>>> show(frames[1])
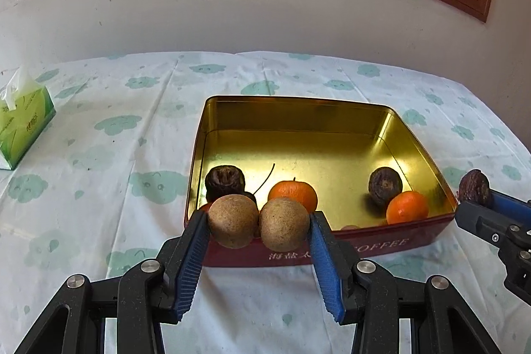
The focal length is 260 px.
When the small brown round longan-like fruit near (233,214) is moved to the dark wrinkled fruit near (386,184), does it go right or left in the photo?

Right

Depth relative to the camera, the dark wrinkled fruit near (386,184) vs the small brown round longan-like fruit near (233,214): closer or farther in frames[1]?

Farther

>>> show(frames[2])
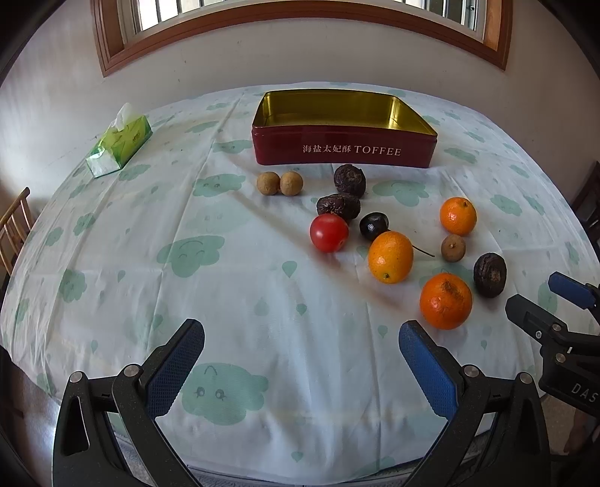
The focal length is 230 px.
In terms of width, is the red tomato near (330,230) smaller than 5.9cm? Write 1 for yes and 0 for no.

1

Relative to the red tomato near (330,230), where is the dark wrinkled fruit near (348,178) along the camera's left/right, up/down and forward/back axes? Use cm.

Right: 2.5cm; up: 5.7cm; forward: 4.3cm

